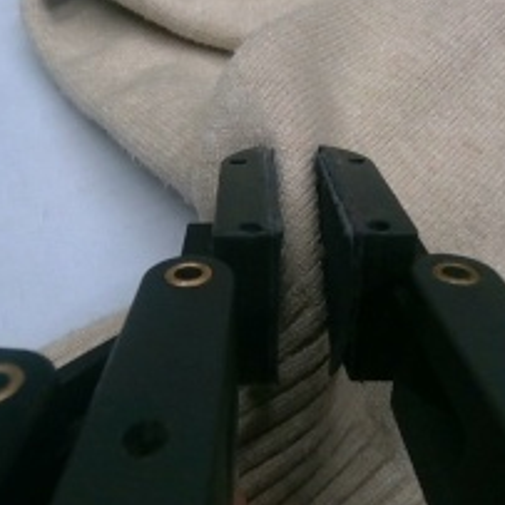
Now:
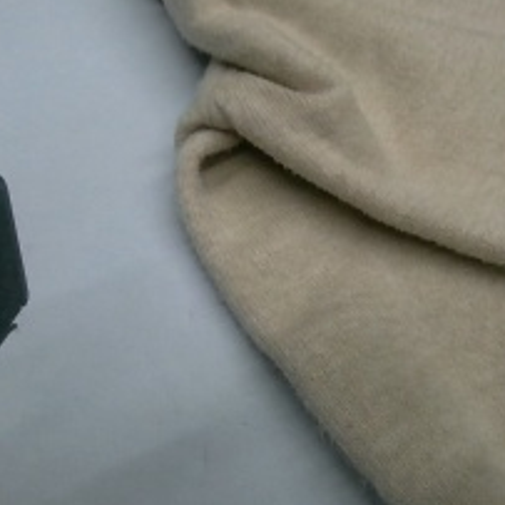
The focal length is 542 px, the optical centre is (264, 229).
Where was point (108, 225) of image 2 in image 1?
out of view
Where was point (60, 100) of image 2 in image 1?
out of view
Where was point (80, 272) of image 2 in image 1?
out of view
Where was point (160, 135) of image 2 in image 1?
out of view
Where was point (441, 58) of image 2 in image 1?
out of view
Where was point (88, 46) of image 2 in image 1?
out of view
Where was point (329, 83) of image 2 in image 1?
out of view
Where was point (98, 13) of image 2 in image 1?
out of view
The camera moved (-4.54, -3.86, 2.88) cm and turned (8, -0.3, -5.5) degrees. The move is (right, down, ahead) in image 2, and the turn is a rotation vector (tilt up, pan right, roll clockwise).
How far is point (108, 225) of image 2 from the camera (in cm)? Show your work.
In image 1: out of view, so can't triangulate
Estimated depth ≈ 15.5 cm
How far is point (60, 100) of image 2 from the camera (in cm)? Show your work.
In image 1: out of view, so can't triangulate
Estimated depth ≈ 19.4 cm
